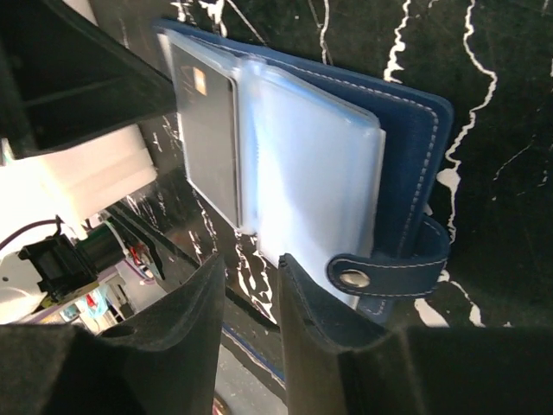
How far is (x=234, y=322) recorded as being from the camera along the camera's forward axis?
1.263ft

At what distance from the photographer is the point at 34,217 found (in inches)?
28.99

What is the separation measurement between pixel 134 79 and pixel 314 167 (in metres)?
0.10

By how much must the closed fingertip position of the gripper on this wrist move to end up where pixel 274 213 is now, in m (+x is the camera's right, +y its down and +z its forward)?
(0.010, -0.018, 0.027)

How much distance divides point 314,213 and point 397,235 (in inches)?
1.27

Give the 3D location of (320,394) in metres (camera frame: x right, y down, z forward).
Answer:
(0.007, 0.028, 0.056)

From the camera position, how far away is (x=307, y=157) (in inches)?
5.38

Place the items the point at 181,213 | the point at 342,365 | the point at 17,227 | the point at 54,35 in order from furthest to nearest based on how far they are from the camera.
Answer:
the point at 17,227, the point at 181,213, the point at 54,35, the point at 342,365

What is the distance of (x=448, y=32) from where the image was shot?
98mm

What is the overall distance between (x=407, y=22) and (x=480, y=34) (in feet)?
0.06

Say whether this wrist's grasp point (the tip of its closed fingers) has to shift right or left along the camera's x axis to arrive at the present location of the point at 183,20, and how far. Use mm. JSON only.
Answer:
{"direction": "left", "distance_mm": 33}

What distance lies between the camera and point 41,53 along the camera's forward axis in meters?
0.15

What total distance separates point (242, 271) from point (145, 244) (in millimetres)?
231

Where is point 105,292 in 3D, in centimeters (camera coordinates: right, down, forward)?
(-48.3, 24.1, 102.7)

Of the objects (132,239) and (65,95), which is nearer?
(65,95)

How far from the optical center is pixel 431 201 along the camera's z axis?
0.13 meters

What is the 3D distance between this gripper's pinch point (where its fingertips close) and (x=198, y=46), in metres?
0.10

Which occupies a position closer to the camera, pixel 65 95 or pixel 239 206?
pixel 65 95

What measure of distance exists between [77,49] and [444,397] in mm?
182

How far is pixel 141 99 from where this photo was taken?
0.19m

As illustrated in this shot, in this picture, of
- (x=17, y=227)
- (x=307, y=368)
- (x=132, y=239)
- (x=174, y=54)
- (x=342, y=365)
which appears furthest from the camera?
(x=17, y=227)

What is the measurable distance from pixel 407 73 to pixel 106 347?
0.11 metres

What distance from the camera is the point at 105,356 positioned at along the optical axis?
0.127 ft

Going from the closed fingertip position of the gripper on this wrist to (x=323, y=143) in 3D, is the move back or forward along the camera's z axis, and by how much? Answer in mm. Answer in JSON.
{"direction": "back", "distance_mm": 23}

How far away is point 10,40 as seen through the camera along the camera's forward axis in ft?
0.46

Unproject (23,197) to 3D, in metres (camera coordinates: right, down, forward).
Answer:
(-0.502, -0.020, 0.712)

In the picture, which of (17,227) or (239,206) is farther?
(17,227)
